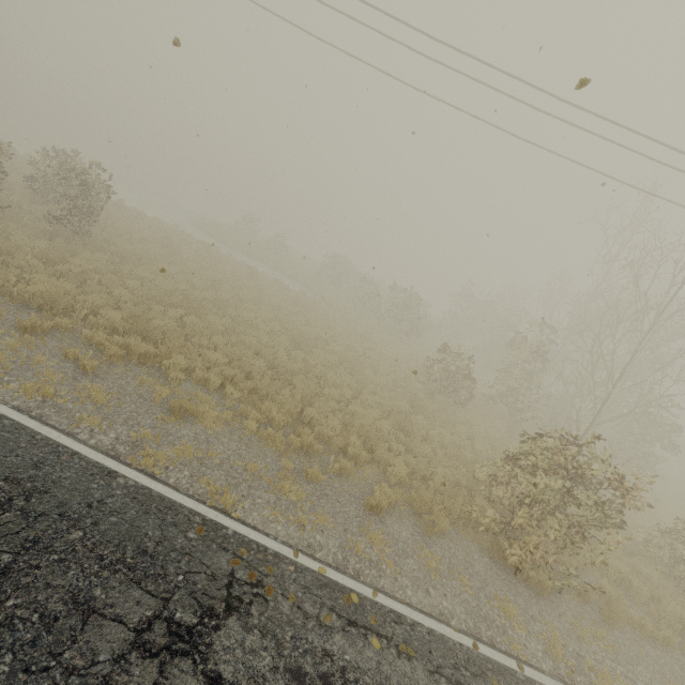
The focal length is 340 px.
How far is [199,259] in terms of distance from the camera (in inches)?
765

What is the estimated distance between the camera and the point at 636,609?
8.29 meters

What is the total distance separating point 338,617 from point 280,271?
90.2 feet

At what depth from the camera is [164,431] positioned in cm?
679

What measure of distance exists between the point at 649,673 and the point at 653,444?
13.2m

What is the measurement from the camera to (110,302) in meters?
10.4

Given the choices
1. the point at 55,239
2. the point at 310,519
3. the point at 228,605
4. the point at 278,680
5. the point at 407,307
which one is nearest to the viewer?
the point at 278,680

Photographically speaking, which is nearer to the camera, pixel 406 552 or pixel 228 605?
pixel 228 605

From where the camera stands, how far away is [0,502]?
13.9 ft

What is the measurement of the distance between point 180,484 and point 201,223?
1255 inches

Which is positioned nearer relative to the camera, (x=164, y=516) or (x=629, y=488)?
(x=164, y=516)

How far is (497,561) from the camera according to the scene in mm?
7645

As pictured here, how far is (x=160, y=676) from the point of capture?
3.43 metres

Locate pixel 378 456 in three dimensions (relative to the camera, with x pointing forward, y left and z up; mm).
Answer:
(9359, -980, -3115)

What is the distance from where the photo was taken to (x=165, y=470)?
595 centimetres

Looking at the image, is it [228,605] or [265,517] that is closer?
[228,605]

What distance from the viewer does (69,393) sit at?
260 inches

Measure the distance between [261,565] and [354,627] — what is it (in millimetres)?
1545

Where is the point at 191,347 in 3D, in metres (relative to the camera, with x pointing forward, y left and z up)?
(10.34, 4.57, -0.15)

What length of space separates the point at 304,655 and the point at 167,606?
68.9 inches

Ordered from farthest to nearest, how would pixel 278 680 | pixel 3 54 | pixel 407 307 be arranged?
pixel 3 54 → pixel 407 307 → pixel 278 680

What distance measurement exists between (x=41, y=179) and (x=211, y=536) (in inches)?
757
